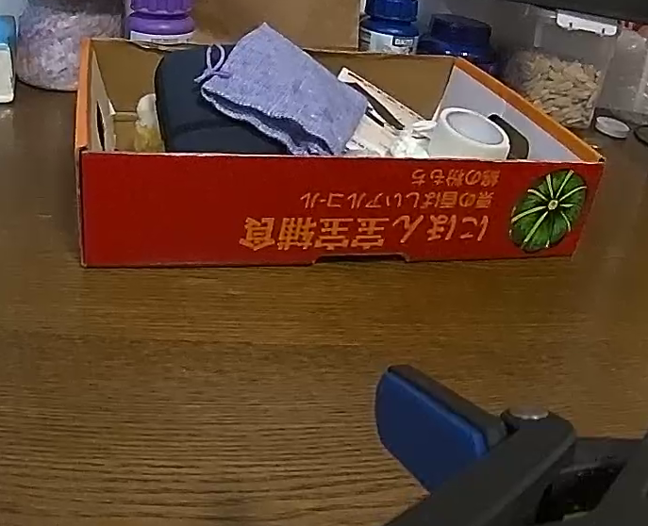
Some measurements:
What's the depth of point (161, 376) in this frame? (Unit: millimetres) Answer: 308
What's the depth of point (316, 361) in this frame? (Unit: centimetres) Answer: 33.5
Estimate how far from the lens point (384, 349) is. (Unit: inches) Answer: 13.8
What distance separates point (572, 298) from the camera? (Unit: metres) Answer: 0.421
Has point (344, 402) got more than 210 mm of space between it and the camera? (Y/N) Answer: Y
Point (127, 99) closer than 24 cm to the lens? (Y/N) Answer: N
